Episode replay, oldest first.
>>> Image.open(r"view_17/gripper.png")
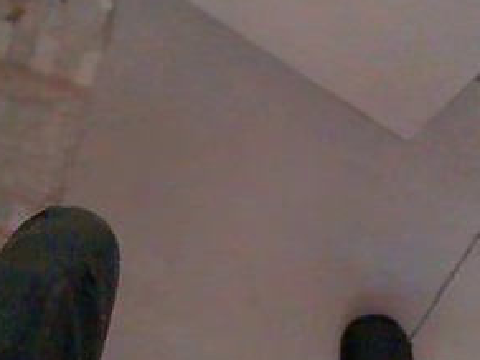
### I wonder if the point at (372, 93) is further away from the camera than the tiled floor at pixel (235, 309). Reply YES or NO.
NO

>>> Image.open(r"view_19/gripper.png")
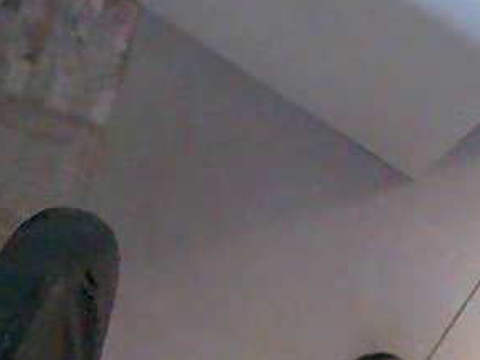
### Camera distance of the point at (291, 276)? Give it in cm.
62 centimeters

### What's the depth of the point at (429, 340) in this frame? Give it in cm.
59 centimeters

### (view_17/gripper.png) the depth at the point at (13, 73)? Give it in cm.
66 centimeters

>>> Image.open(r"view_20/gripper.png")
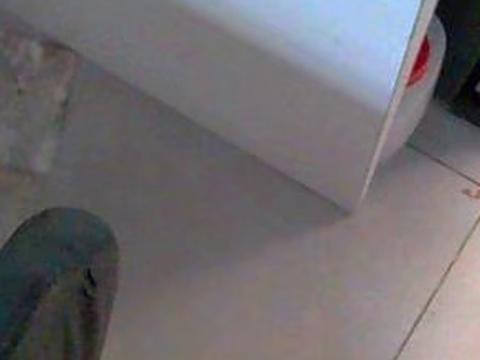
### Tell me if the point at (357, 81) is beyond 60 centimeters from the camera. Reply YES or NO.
NO

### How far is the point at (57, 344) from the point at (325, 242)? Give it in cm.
56 centimeters

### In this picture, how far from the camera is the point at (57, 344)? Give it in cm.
8 centimeters

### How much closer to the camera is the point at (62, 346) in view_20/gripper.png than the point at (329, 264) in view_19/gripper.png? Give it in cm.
54 centimeters

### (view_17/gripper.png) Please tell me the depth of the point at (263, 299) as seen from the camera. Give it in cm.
61 centimeters

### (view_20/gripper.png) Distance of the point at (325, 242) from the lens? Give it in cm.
62 centimeters

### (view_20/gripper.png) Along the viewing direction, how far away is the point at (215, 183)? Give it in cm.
65 centimeters

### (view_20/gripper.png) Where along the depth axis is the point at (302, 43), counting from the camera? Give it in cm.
25 centimeters

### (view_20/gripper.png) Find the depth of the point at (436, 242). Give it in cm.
61 centimeters

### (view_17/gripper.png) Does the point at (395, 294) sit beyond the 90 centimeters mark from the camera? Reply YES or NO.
NO

